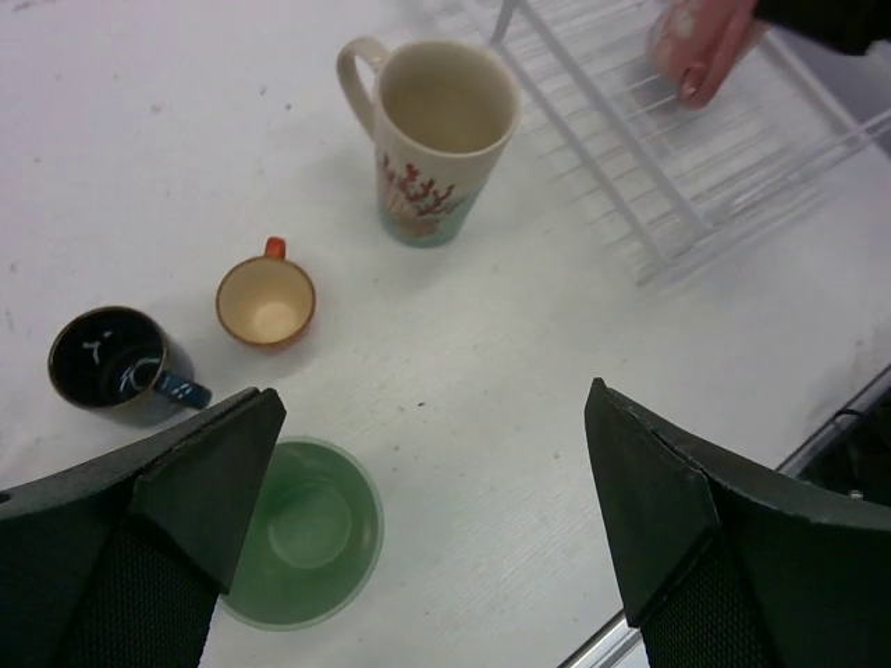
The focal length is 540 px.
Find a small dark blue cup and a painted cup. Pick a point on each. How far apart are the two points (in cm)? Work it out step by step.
Small dark blue cup: pixel (116, 365), depth ≈ 35.8 cm
Painted cup: pixel (440, 112), depth ≈ 38.7 cm
Difference in the image plane ≈ 28.0 cm
Depth difference = 38.7 - 35.8 = 2.9 cm
Total distance = √(difference in the image plane² + depth difference²) = √(28.0² + 2.9²) = 28.1 cm
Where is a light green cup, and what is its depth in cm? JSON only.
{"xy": [311, 550], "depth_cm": 37.1}
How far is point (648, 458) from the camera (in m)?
0.107
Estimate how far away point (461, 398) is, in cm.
42.2
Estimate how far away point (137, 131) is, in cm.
44.4
